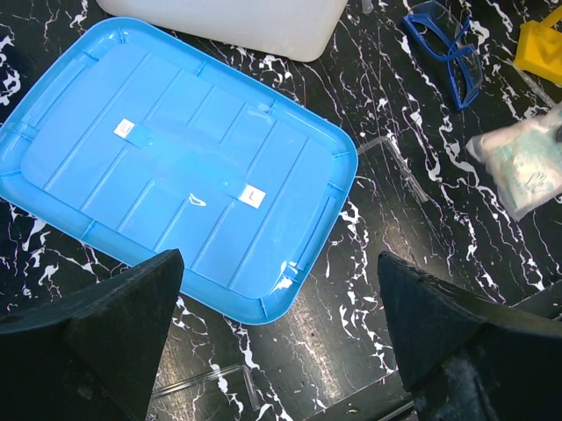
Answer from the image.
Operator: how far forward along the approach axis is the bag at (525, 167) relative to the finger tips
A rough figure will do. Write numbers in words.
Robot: sixteen centimetres
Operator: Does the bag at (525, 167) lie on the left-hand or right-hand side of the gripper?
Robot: right
